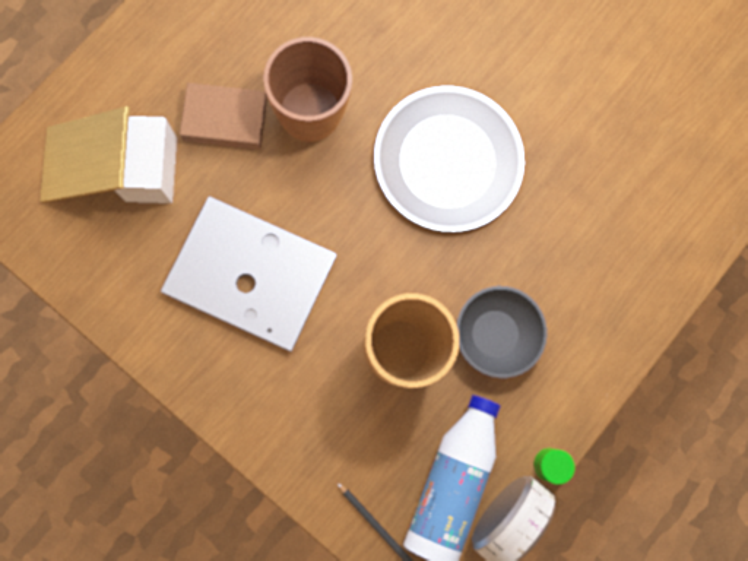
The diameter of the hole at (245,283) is 0.021 meters.
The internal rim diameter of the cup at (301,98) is 0.076 meters.
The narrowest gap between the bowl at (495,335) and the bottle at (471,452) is 0.023 meters.
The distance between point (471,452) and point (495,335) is 0.129 meters.
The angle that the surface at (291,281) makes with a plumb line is 90 deg.
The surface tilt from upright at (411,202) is 66 deg.
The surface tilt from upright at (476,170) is 90 deg.
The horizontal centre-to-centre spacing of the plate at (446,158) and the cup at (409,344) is 0.205 meters.
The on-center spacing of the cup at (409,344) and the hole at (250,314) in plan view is 0.153 meters.
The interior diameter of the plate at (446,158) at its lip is 0.149 meters.
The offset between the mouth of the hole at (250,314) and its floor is 0.004 meters.
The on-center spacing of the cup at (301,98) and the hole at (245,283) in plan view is 0.196 meters.
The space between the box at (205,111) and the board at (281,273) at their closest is 0.059 meters.
